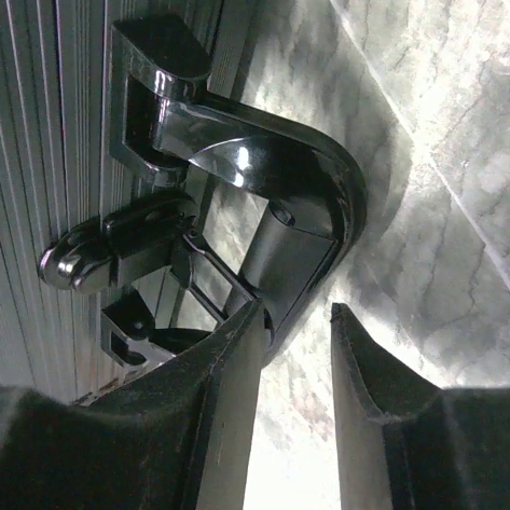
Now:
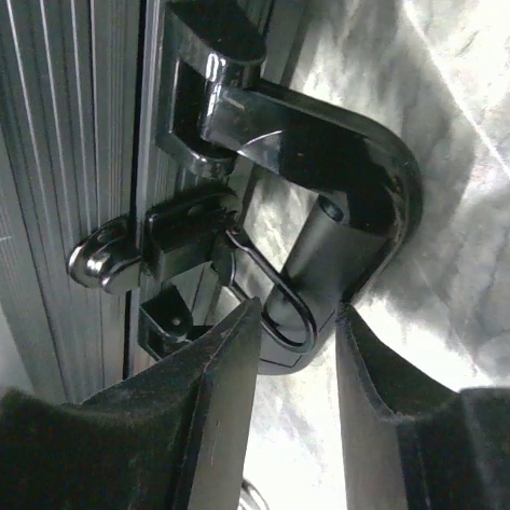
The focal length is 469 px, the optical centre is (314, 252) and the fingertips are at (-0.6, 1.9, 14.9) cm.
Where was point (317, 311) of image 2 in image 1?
[273, 310]
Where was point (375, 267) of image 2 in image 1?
[327, 268]
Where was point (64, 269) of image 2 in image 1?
[35, 271]
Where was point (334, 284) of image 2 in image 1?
[290, 284]
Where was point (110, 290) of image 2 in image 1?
[82, 291]
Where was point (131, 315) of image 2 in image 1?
[94, 319]
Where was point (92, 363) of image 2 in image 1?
[62, 365]
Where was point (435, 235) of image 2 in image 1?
[380, 236]
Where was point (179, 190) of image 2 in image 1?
[135, 197]
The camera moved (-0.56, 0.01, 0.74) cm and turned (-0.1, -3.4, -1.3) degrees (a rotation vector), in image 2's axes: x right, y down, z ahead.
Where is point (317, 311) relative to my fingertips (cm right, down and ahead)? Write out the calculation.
Match in image 1: (273, 310)
Lens distortion: small
Without the rotation = (273, 310) rotated by (0.1, 3.4, 1.3) degrees = (300, 308)
Shift in x = 300 - 317 = -17 px
Pixels from centre = 300 - 314 = -14 px
Depth = (focal length * move right - pixels from centre * move ahead) / shift = (469 * (-0.56) - (-14) * 0.74) / (-17) = (-262.64 - (-10.36)) / (-17) = -252.28 / (-17) = 14.8 cm
Right of the camera = (x - centre x) * depth / focal length = (317 - 314) * 14.8 / 469 = 0.1 cm
Down from the camera = (y - centre y) * depth / focal length = (311 - 252) * 14.8 / 469 = 1.9 cm
Offset = (right, down, depth) - fingertips = (0.1, 1.9, 14.8) - (-0.6, 1.9, 14.9) = (0.7, 0.0, -0.1) cm
If I closed now, would that point be between the fingertips? yes
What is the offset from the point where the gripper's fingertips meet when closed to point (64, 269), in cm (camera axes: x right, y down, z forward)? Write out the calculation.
Match in image 1: (35, 271)
Lens distortion: small
Without the rotation = (35, 271) rotated by (0.1, 3.4, 1.3) degrees = (71, 264)
Shift in x = 71 - 64 = 7 px, too small to triangulate
Depth ~ 13.3 cm
Right of the camera = (x - centre x) * depth / focal length = (64 - 314) * 13.3 / 469 = -7.1 cm
Down from the camera = (y - centre y) * depth / focal length = (269 - 252) * 13.3 / 469 = 0.5 cm
Offset = (right, down, depth) - fingertips = (-7.1, 0.5, 13.3) - (-0.6, 1.9, 14.9) = (-6.5, -1.4, -1.6) cm
If I closed now, would that point be between the fingertips? no
